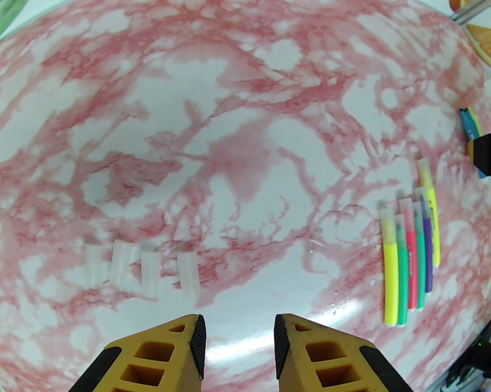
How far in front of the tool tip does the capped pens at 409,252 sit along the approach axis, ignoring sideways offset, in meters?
0.104 m
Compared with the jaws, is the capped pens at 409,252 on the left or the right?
Right
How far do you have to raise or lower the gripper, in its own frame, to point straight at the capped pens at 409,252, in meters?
0.071 m down
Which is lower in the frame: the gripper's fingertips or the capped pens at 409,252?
The gripper's fingertips
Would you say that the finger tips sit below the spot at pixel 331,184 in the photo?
Yes
